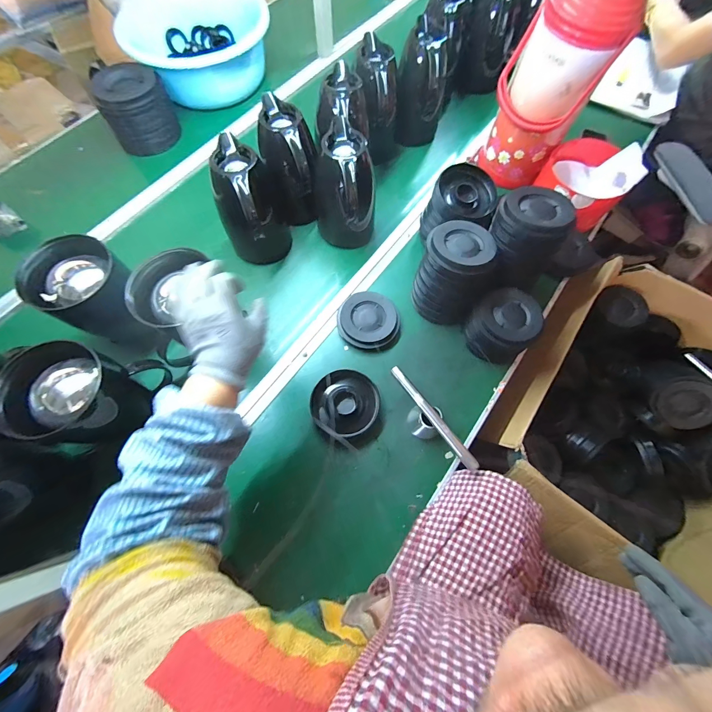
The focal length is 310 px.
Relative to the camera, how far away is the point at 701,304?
28.99 inches

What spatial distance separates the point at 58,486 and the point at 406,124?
103.2 cm

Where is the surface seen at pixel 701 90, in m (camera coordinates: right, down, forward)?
(0.962, -0.739, 0.866)

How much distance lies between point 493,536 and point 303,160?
2.218ft

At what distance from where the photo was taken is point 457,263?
519mm

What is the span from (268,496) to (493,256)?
21.85 inches

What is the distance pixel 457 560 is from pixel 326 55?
4.239 feet

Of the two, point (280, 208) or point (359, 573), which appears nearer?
point (359, 573)

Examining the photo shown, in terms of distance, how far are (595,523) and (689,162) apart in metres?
0.97

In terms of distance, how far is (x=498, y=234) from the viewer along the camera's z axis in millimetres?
543

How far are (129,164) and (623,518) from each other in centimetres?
153.3

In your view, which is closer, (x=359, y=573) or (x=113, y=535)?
(x=113, y=535)

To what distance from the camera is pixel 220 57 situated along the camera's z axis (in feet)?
2.65

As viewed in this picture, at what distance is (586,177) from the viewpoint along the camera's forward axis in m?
0.71

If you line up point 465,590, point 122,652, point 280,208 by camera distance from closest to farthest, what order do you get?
point 122,652 < point 465,590 < point 280,208

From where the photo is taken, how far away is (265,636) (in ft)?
0.67

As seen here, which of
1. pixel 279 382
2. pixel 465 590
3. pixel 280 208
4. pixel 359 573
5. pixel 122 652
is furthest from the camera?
pixel 280 208

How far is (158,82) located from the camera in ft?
2.41

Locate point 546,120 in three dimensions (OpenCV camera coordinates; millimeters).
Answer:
(375, -464, 612)

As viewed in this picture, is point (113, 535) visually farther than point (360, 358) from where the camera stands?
No

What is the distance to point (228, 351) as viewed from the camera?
0.36m

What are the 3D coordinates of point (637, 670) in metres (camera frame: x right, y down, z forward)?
(0.372, 0.417, 0.412)

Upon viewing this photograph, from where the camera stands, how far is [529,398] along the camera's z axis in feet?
2.12
